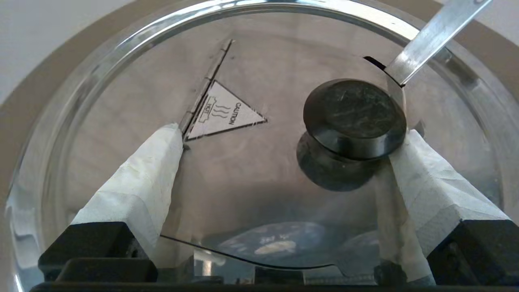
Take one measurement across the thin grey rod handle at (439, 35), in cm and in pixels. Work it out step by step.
True size ≈ 1.5 cm
Endpoints: (427, 23), (446, 43)
Apparent size = √((446 − 427)² + (43 − 23)²) = 28 px
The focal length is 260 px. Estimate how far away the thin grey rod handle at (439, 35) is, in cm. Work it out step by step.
Depth = focal length × true size / apparent size = 260 × 1.5 / 28 = 13.9 cm
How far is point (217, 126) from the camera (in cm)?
14.8
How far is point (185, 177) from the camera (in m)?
0.13
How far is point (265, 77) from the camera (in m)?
0.17
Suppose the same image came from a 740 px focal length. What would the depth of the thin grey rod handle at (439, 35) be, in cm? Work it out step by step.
Depth = focal length × true size / apparent size = 740 × 1.5 / 28 = 39.6 cm
